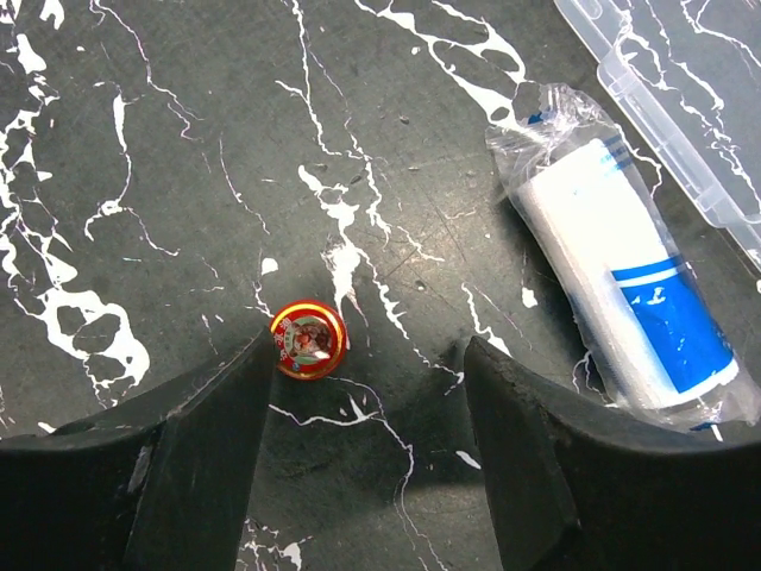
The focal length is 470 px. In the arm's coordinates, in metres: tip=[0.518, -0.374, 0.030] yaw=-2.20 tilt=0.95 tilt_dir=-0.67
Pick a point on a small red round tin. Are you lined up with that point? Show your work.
Small red round tin: pixel (309, 339)
Where the gripper would land if it went straight down: (365, 346)
Offset right in the picture ≈ -0.018 m
Offset up in the picture ≈ 0.003 m
Picture right, in the arm's axes = (cos(yaw), sin(yaw)) = (cos(-2.20), sin(-2.20)) = (-0.589, -0.808)
Picture up, in the arm's axes = (-sin(yaw), cos(yaw)) = (0.808, -0.589)
Move = offset right × picture right + offset up × picture up = -0.018 × (-0.589, -0.808) + 0.003 × (0.808, -0.589) = (0.013, 0.013) m
New position = tip + move = (0.518, -0.374) + (0.013, 0.013) = (0.531, -0.361) m
Length of the move = √(0.013² + 0.013²) = 0.018 m
Lined up (within 0.02 m)? 0.018 < 0.02, so yes
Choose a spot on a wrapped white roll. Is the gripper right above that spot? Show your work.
Wrapped white roll: pixel (617, 274)
Where the gripper would land if it went straight down: (365, 346)
Offset right in the picture ≈ 0.072 m
Offset up in the picture ≈ 0.022 m
Picture right, in the arm's axes = (cos(yaw), sin(yaw)) = (cos(-2.20), sin(-2.20)) = (-0.589, -0.808)
Picture up, in the arm's axes = (-sin(yaw), cos(yaw)) = (0.808, -0.589)
Move = offset right × picture right + offset up × picture up = 0.072 × (-0.589, -0.808) + 0.022 × (0.808, -0.589) = (-0.025, -0.071) m
New position = tip + move = (0.518, -0.374) + (-0.025, -0.071) = (0.493, -0.445) m
Length of the move = √((-0.025)² + (-0.071)²) = 0.075 m
Lined up (within 0.02 m)? 0.075 ≥ 0.02, so no
